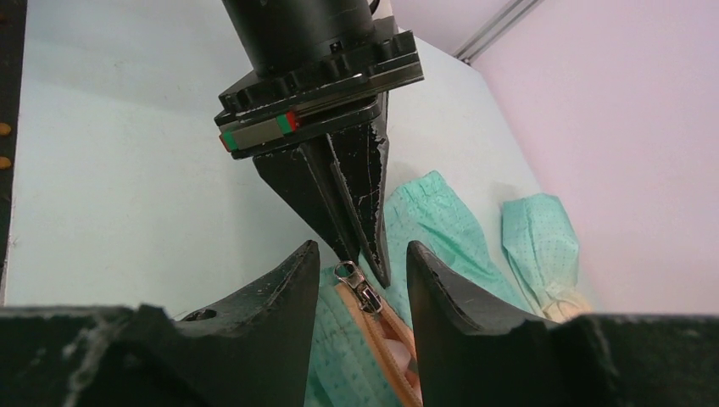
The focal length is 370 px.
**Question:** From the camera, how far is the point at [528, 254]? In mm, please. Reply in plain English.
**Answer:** It's 428 millimeters away.

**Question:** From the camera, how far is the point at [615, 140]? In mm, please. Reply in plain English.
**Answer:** It's 595 millimeters away.

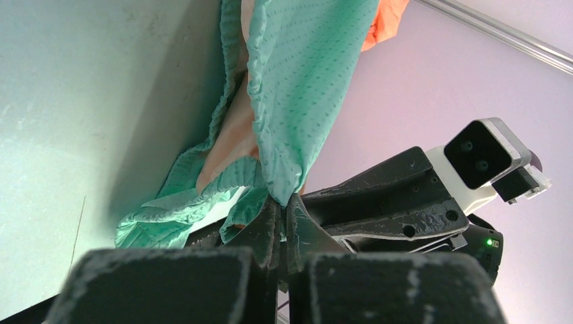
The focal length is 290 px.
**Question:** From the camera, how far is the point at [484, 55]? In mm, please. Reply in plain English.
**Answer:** It's 807 millimeters away.

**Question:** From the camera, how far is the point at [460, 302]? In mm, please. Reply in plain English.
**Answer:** It's 30 millimeters away.

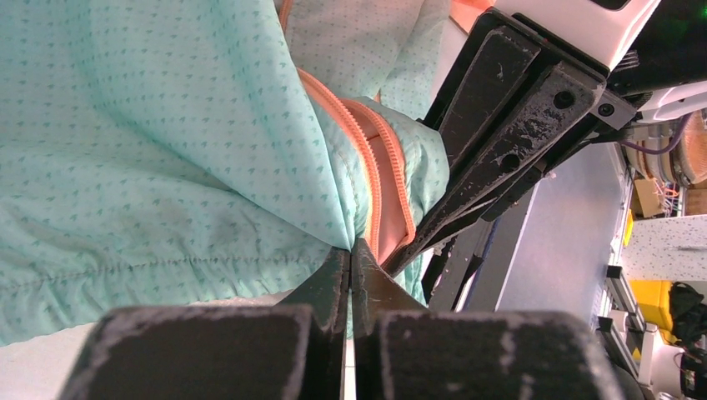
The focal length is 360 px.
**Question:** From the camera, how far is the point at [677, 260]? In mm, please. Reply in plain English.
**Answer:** It's 3701 millimeters away.

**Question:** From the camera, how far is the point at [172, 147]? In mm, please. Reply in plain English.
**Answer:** It's 152 millimeters away.

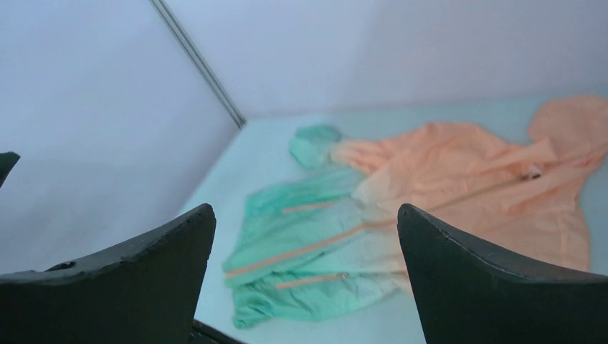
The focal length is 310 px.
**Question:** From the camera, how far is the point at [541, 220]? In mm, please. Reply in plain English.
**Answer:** It's 511 millimeters away.

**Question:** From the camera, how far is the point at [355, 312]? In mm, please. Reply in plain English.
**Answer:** It's 547 millimeters away.

